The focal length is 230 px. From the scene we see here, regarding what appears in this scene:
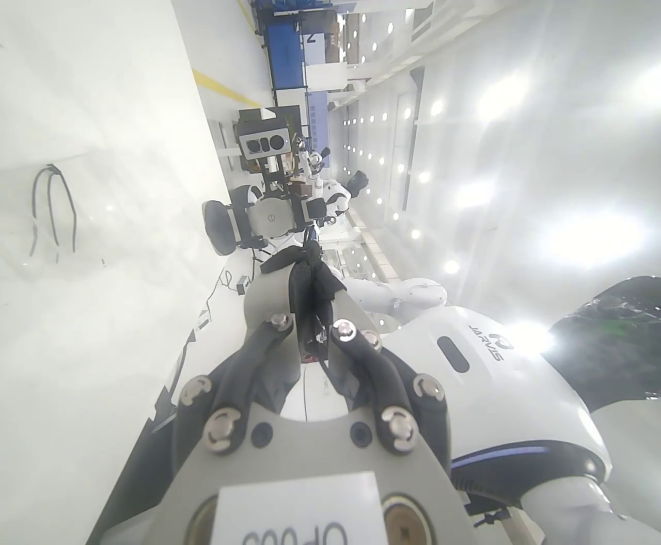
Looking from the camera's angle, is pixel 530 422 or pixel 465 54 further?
pixel 465 54

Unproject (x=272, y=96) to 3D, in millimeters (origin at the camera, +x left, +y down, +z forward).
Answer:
(1101, -4196, 5555)

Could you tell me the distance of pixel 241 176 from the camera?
120.03 inches

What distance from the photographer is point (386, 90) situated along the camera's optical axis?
590.1 cm

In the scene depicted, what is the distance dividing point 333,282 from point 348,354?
4.1 centimetres

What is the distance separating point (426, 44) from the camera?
4453mm

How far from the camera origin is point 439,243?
514.7 centimetres

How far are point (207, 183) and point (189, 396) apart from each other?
0.647 metres

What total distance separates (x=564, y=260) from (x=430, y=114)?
3.737 metres

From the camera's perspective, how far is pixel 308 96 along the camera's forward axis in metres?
5.679

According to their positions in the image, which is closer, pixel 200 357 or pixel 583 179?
pixel 200 357

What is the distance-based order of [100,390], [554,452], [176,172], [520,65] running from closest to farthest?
[100,390] < [554,452] < [176,172] < [520,65]

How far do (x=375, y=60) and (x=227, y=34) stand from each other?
4.361 m

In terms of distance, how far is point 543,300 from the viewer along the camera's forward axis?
353.0cm

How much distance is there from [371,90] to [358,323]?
26.071 ft

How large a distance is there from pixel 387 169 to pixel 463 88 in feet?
7.873

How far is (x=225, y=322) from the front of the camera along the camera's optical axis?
2.183m

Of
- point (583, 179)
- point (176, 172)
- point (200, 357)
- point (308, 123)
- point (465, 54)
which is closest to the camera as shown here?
point (176, 172)

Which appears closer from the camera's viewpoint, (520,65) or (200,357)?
(200,357)

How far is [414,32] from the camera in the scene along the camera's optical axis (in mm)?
4675

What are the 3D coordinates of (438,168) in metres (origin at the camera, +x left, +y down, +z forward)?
(-2.560, -2.180, 4.909)

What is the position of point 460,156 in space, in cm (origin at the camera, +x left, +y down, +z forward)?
(-271.1, -217.4, 438.7)

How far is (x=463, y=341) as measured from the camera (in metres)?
0.390
